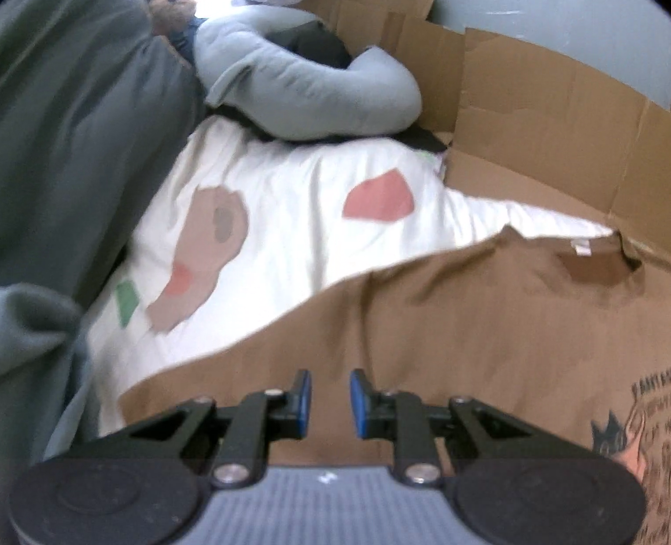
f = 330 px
<question>From the surface at (572,434), how far is the brown T-shirt at (463,334), in millimeters?</question>
<answer>125</answer>
<question>Quick one: depth of the grey neck pillow at (309,87), in millimeters?</question>
<answer>278</answer>
<question>I'd like to know the distance between the white patterned sheet at (287,219) and the surface at (289,102). Use millimeters.</question>
<answer>119</answer>
<question>Estimate depth: the surface at (318,224). Use millimeters.</question>
<answer>282</answer>
<question>Please tell me the depth of the surface at (161,266) as seen from the camera. Use millimeters.</question>
<answer>291</answer>
